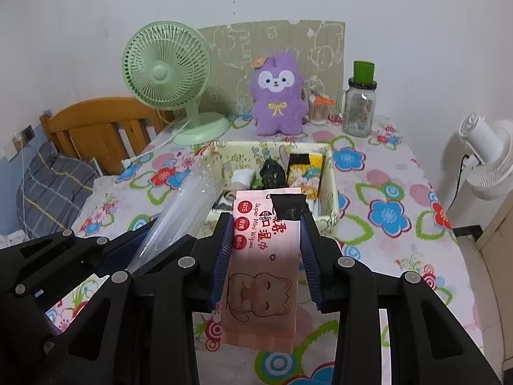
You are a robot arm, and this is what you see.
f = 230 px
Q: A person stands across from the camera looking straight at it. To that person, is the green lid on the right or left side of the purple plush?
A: Left.
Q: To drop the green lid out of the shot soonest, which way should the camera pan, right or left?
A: Left.
